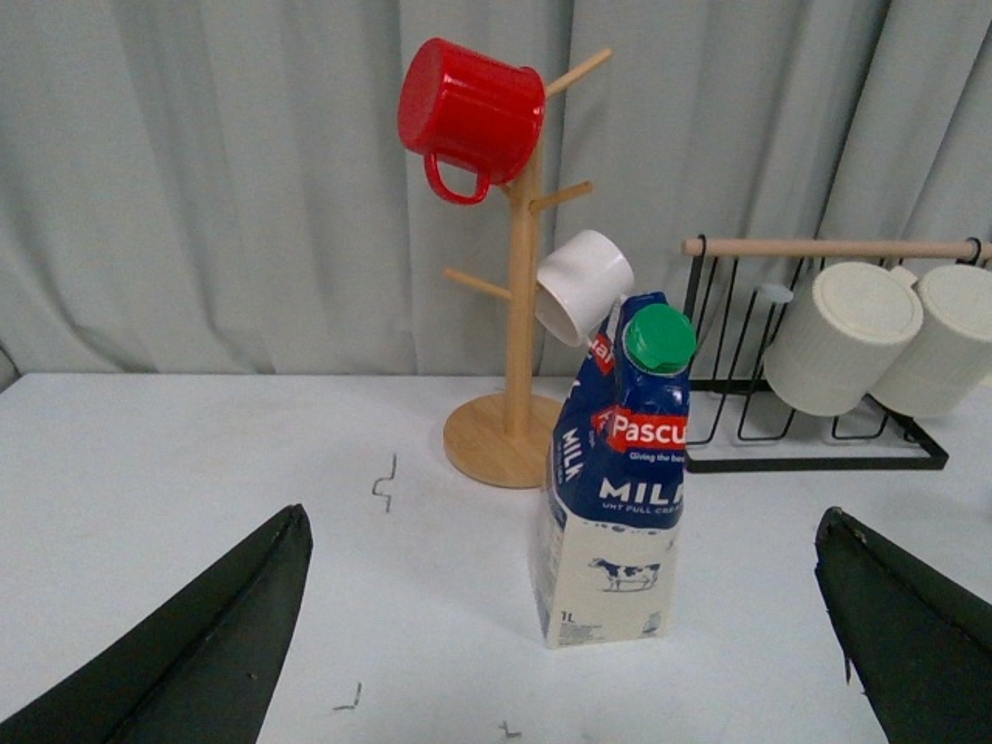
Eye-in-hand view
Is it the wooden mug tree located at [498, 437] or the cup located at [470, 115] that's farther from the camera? The wooden mug tree
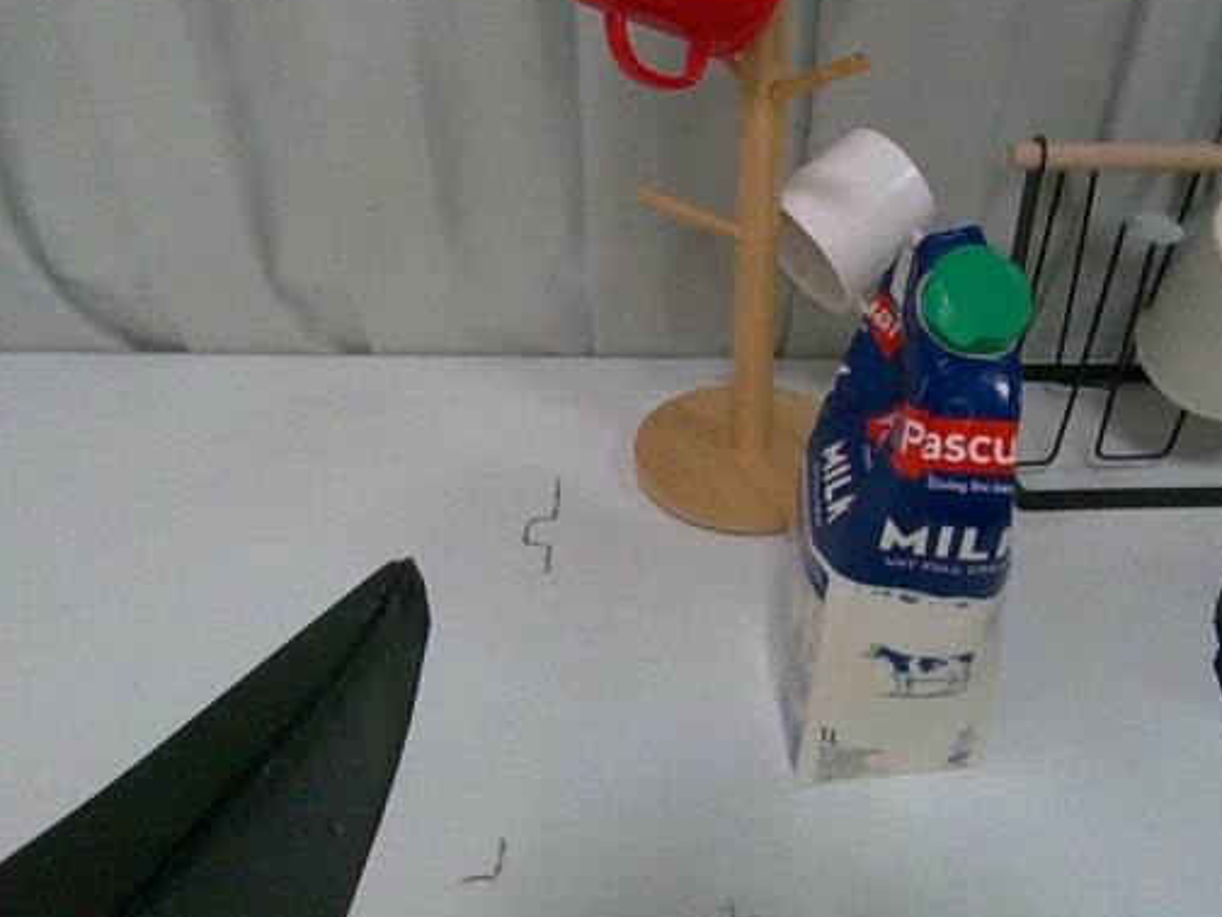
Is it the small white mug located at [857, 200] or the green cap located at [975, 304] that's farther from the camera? The small white mug
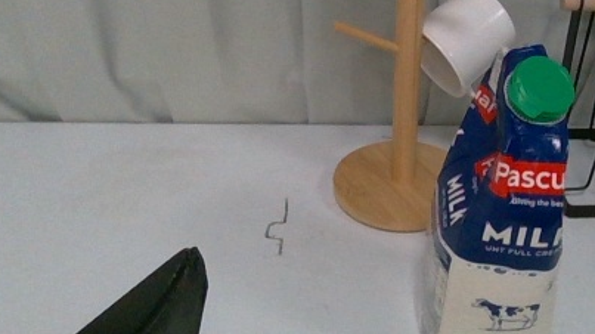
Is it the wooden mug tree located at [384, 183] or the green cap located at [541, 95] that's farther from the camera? The wooden mug tree
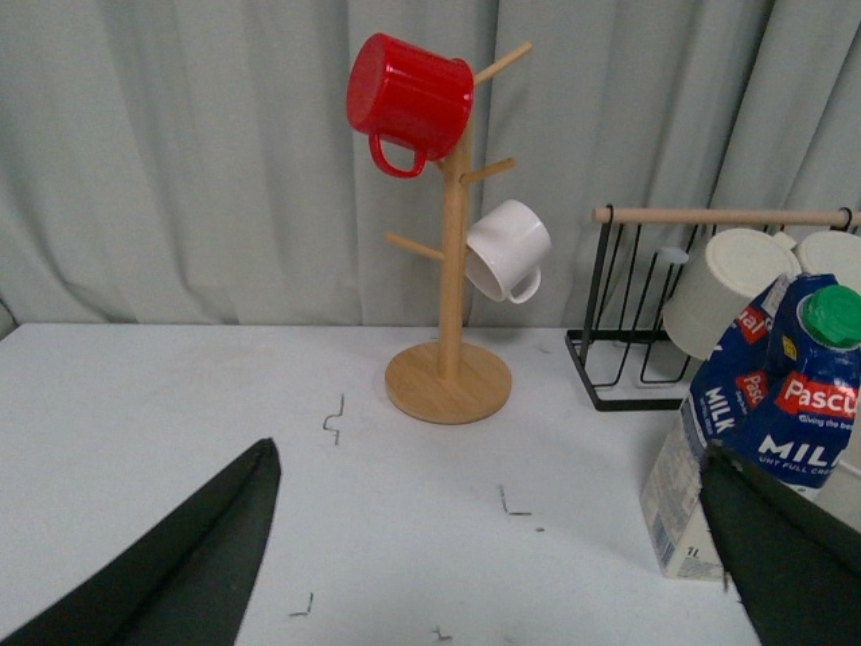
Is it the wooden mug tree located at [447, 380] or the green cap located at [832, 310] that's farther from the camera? The wooden mug tree
